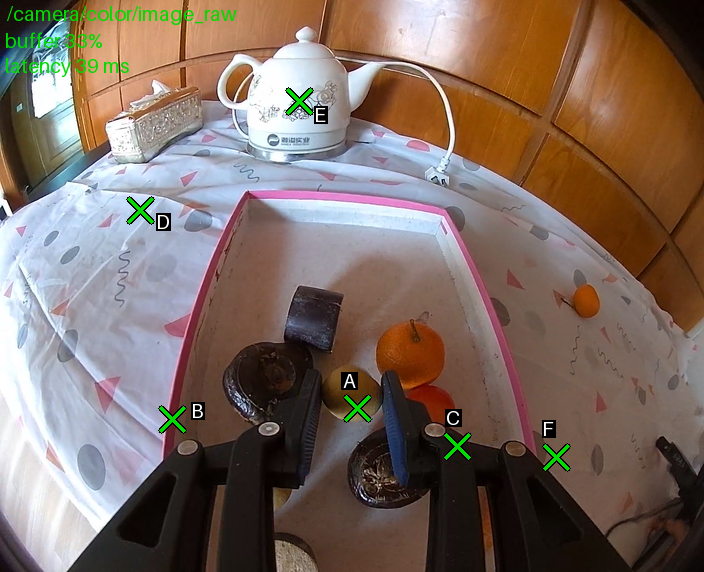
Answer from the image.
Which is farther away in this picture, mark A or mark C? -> mark A
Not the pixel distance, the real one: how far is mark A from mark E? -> 32.3 centimeters
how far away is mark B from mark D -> 25.0 centimeters
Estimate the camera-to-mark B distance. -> 9.7 centimeters
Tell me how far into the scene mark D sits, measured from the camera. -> 21.9 centimeters
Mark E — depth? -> 24.8 centimeters
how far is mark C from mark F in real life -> 16.2 centimeters
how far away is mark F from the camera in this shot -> 13.5 centimeters
